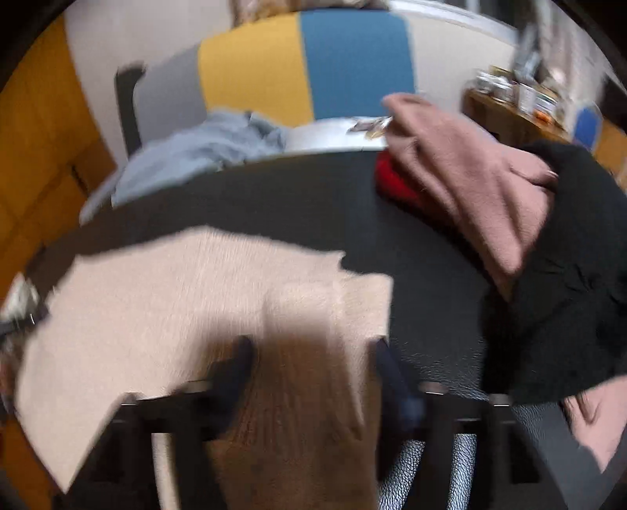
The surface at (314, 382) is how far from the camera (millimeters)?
125

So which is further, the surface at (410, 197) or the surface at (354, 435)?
surface at (410, 197)

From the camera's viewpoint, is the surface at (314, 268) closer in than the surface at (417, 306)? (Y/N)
N.

